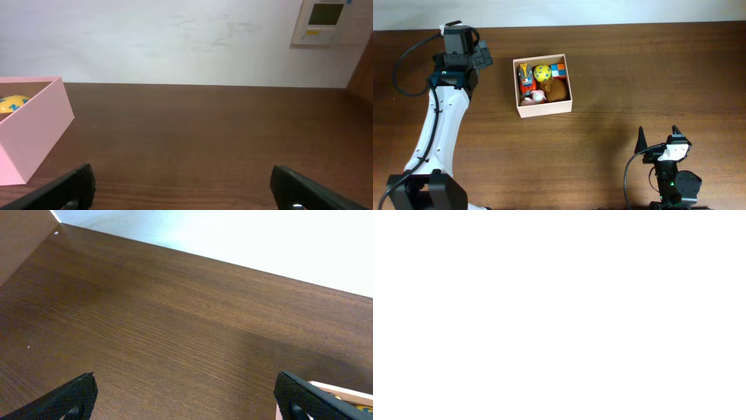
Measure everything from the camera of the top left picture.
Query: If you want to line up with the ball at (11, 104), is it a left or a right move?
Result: left
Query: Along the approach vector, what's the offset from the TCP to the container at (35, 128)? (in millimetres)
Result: 189 millimetres
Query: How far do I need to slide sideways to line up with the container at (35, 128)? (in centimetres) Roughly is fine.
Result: 25 centimetres left
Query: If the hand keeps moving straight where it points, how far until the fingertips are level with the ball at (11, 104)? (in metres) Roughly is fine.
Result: 0.25 metres
